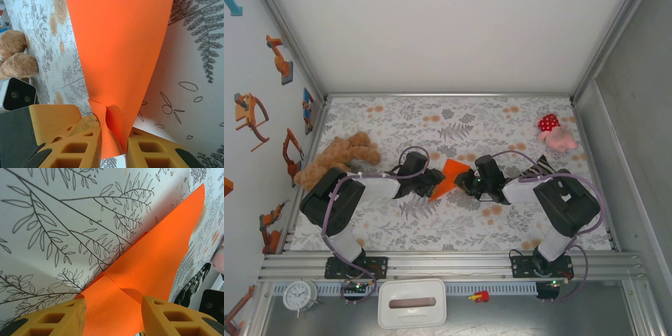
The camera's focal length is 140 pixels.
Question: Is the spot at x=214, y=190 nearer to the camera than the paper at x=154, y=255, or the other way round?
Answer: the paper at x=154, y=255

Question: Is the spot at x=190, y=253 nearer to the camera than the spot at x=166, y=206, or the other way round?
Answer: the spot at x=166, y=206

Question: Is the spot at x=209, y=223 nearer to the camera than the spot at x=143, y=194, or the other way round?
Answer: the spot at x=143, y=194

Question: Is the spot at x=216, y=306 nearer to the camera than the spot at x=15, y=321, or the other way round?
Answer: the spot at x=15, y=321

Question: How far is the spot at x=190, y=253 from the paper at x=154, y=255?
Answer: approx. 6.0 inches

